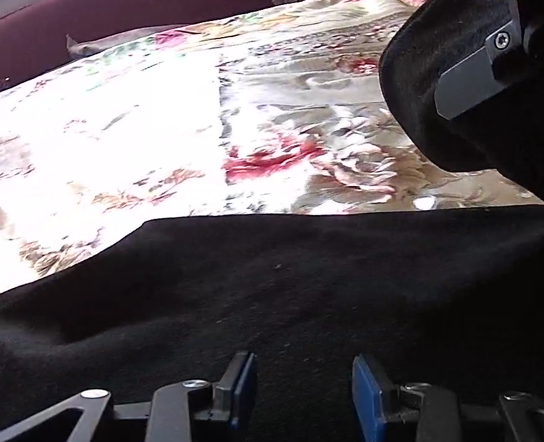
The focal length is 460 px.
Depth to the spot at pixel (7, 110), please.
(A) 19.7 inches
(B) 10.7 inches
(C) 36.3 inches
-> C
Guess how far the dark red headboard-like bench @ (100, 6) is from the lens.
(A) 46.6 inches
(B) 18.5 inches
(C) 29.4 inches
(D) 73.9 inches
-> D
Please tell me the depth of the floral bedspread @ (112, 160) as seen from the camera.
(A) 19.0 inches
(B) 6.1 inches
(C) 10.8 inches
-> A
Could you estimate how far the spot at pixel (268, 410) is from the camera?
(A) 9.7 inches
(B) 6.3 inches
-> B
Say how far the dark red headboard-like bench @ (100, 6) is from the floral bedspread @ (112, 160).
(A) 121.6 inches
(B) 70.6 inches
-> B
Depth of the spot at pixel (302, 21) from the viewer?
(A) 16.6 inches
(B) 34.8 inches
-> B
What is the direct line distance between the spot at pixel (45, 300) and the spot at pixel (465, 361)?
(A) 1.8 inches
(B) 8.4 inches
(C) 3.9 inches
-> B
Estimate how far from the lens the spot at pixel (21, 95) is.
(A) 19.6 inches
(B) 9.7 inches
(C) 39.7 inches
-> C
